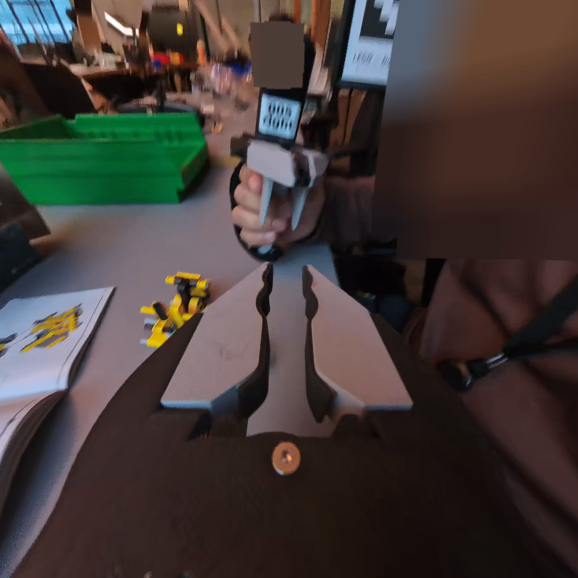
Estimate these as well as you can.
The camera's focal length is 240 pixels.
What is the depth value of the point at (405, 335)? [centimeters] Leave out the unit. 34.1
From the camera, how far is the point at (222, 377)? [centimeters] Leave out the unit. 7.0
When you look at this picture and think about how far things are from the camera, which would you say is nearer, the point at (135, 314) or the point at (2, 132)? point at (135, 314)
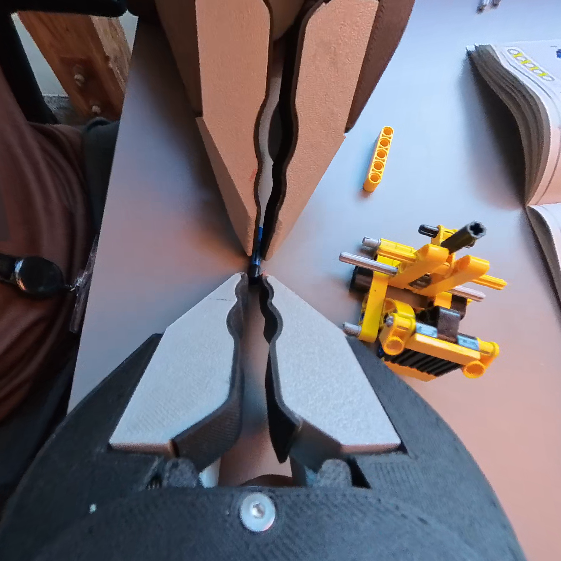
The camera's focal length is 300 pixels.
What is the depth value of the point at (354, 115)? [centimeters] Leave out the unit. 13.0
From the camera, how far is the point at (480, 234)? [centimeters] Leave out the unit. 12.2
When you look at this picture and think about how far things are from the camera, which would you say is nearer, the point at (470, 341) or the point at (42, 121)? point at (470, 341)
